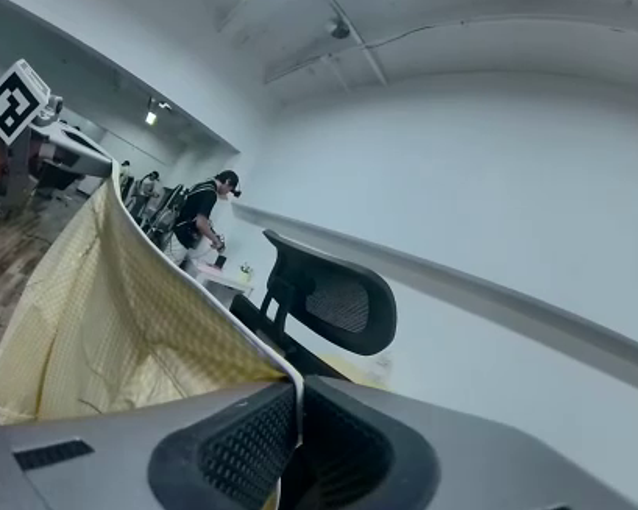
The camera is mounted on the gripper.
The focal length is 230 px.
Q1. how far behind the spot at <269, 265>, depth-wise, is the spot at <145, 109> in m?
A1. 1.75 m

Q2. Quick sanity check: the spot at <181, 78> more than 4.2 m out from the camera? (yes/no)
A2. No

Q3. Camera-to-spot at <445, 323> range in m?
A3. 1.20 m

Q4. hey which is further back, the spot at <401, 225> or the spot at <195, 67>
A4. The spot at <195, 67>

